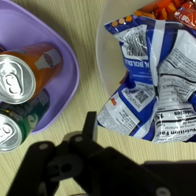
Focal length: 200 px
Depth comparison of point (53,35) and the bag seen at (163,89): the farther is point (53,35).
Looking through the camera, point (34,76) is about 213 mm away.
Point (195,61) is at a depth of 161 mm.
Seen from the camera, point (110,142) lies at a depth of 359 mm.
Point (38,95) has a depth from the camera of 304 mm.
